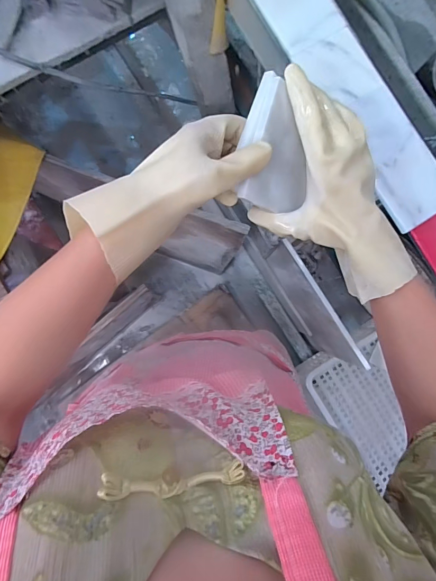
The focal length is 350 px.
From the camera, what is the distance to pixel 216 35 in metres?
0.59

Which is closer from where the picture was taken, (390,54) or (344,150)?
(344,150)

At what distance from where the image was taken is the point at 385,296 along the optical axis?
305mm

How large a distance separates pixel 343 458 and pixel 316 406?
0.76 metres

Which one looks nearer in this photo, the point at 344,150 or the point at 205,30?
the point at 344,150

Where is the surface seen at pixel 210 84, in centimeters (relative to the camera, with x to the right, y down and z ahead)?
(-1.5, -39.4, 66.6)

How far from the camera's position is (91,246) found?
0.26 metres

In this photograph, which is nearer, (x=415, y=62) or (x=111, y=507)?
(x=111, y=507)

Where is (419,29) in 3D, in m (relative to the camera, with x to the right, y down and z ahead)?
(0.802, -1.037, 1.382)

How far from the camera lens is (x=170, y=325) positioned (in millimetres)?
1198

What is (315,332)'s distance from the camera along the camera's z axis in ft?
3.03

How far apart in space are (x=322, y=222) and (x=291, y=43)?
0.36 metres

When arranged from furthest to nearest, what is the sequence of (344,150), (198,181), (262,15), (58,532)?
(262,15) → (344,150) → (198,181) → (58,532)

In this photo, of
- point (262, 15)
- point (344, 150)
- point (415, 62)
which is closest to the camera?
point (344, 150)

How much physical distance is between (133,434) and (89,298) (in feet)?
0.35

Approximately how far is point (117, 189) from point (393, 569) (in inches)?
10.77

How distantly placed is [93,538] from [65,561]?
0.01 meters

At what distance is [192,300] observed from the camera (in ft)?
4.01

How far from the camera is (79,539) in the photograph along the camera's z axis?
155 mm

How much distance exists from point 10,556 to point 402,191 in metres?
0.56

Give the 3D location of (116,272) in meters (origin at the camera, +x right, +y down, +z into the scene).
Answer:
(-0.080, -0.014, 0.274)

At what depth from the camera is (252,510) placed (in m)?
0.18

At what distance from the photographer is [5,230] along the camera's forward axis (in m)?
0.50
